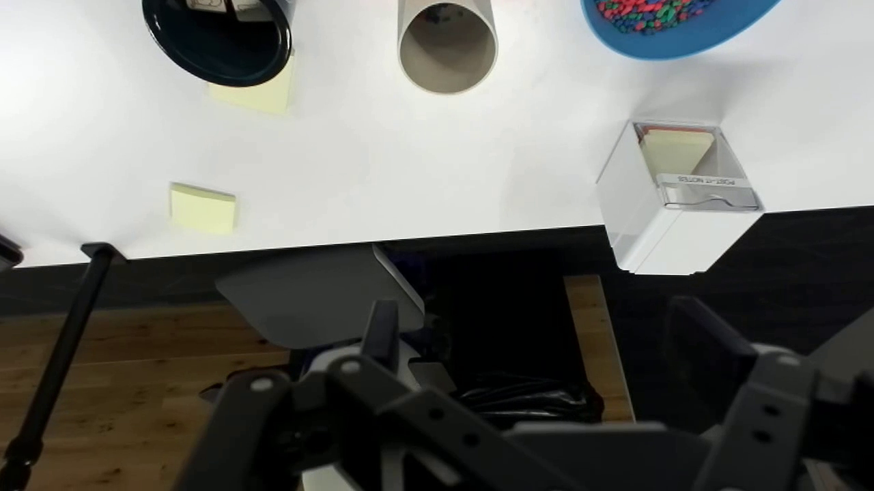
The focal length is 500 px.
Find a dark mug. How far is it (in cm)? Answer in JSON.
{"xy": [226, 54], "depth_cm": 41.9}
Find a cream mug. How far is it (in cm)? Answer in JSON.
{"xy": [446, 62], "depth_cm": 44.0}
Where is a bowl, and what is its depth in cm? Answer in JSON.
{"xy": [683, 45], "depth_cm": 43.6}
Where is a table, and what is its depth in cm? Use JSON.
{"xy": [410, 185], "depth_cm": 66.3}
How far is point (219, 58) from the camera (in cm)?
41.6
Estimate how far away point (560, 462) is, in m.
0.087
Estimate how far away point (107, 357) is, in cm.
246.6
